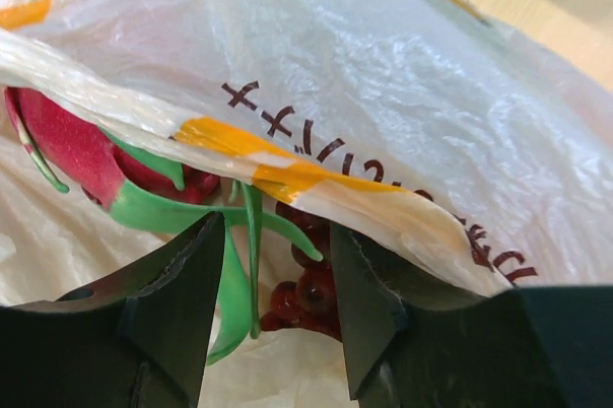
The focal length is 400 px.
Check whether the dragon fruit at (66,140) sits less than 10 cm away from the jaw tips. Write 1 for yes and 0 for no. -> 1
